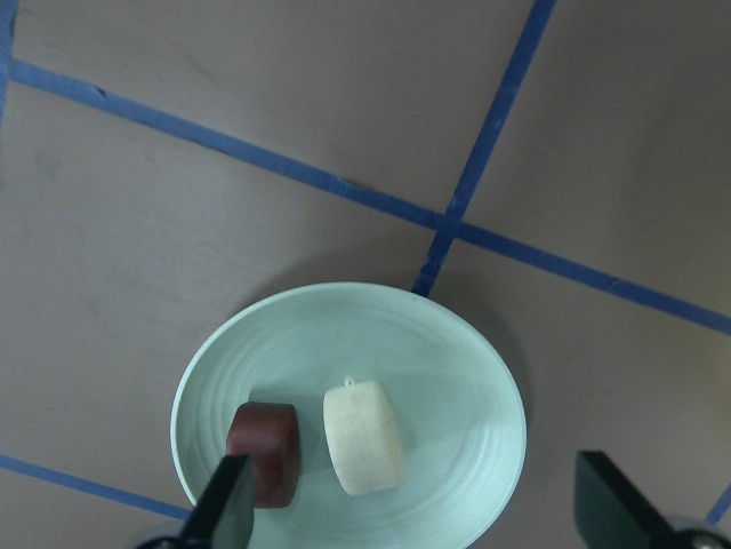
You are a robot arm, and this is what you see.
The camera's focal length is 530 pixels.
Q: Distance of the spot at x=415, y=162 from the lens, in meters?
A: The camera is 0.274 meters from the spot at x=415, y=162.
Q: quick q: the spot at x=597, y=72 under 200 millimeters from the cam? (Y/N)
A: N
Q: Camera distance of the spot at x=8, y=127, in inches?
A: It's roughly 10.6 inches from the lens.
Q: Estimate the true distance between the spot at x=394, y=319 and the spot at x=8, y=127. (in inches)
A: Just about 8.9 inches.
